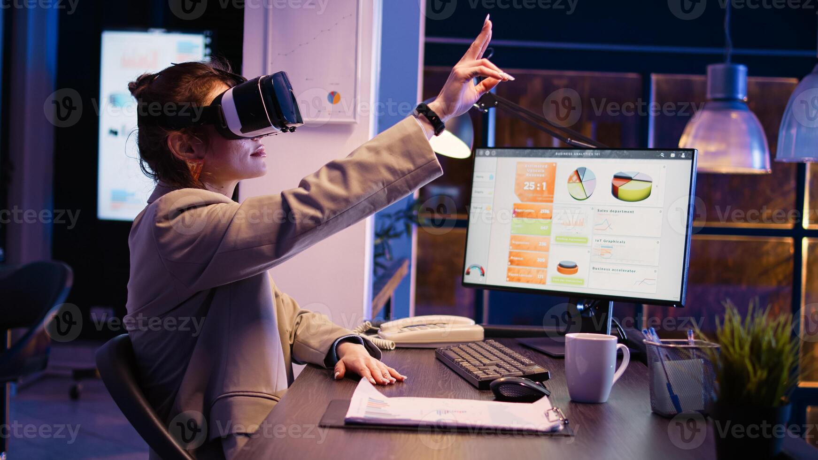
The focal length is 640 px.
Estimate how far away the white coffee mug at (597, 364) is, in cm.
105.9
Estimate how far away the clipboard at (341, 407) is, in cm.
90.4
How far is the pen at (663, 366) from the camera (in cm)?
99.2
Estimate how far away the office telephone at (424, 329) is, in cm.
159.1
